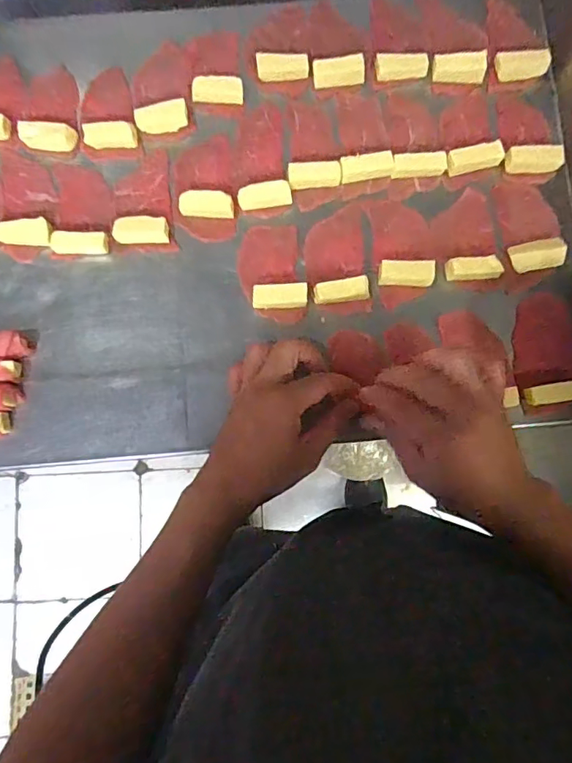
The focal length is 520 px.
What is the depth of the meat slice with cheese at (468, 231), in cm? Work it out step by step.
Edges: (468, 187), (482, 256)
Physical size ~ 6.4 cm
Size in pixels = sqrt((482 - 468)**2 + (256 - 187)**2) = 70 px
Depth = focal length * physical size / size in pixels = 520 * 6.4 / 70 = 47.5 cm
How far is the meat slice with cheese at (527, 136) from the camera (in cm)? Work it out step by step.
Edges: (515, 97), (515, 175)
Physical size ~ 7.4 cm
Size in pixels = 175 - 97 = 78 px
Depth = focal length * physical size / size in pixels = 520 * 7.4 / 78 = 49.3 cm
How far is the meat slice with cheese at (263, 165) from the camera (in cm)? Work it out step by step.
Edges: (257, 107), (270, 211)
Physical size ~ 9.7 cm
Size in pixels = sqrt((270 - 257)**2 + (211 - 107)**2) = 105 px
Depth = focal length * physical size / size in pixels = 520 * 9.7 / 105 = 48.0 cm
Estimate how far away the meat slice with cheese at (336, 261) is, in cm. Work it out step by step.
Edges: (336, 211), (346, 314)
Physical size ~ 9.3 cm
Size in pixels = sqrt((346 - 336)**2 + (314 - 211)**2) = 103 px
Depth = focal length * physical size / size in pixels = 520 * 9.3 / 103 = 47.0 cm
